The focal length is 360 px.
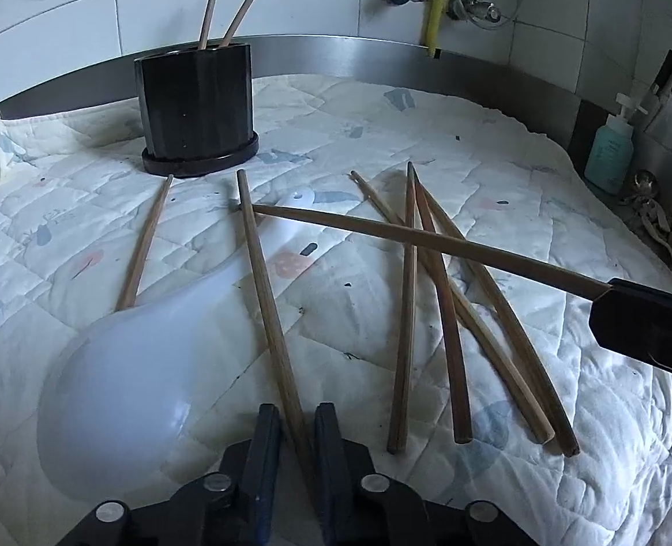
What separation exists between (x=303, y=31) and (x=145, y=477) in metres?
0.519

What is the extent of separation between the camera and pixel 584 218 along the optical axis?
287mm

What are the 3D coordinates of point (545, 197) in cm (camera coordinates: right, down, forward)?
(20.8, -8.1, 30.4)

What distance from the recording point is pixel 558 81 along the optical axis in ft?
1.500

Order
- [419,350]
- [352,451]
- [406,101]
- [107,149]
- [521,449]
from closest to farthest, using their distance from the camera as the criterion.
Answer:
[352,451] < [521,449] < [419,350] < [107,149] < [406,101]

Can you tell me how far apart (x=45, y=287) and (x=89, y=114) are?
0.985 ft

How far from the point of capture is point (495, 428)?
0.119 meters

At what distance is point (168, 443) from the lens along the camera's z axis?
104 millimetres

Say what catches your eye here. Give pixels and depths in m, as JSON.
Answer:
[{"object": "black cylindrical utensil holder", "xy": [198, 106], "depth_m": 0.245}, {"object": "translucent white plastic rice spoon", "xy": [126, 388], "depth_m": 0.111}, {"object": "white quilted cloth", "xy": [501, 140], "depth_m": 0.423}, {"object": "long brown wooden chopstick", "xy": [267, 302], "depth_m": 0.159}]

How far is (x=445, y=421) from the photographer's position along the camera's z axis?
0.399 ft

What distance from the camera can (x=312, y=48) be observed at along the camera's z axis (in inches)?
16.14

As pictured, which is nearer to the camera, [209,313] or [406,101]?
[209,313]

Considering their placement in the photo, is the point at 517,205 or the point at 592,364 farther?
the point at 517,205

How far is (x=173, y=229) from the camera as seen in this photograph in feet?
0.682

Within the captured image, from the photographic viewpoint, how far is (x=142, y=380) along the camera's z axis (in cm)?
11.6

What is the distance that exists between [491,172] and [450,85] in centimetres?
27.9

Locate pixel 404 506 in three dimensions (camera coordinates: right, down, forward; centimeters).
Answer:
(1.6, 5.0, 6.5)
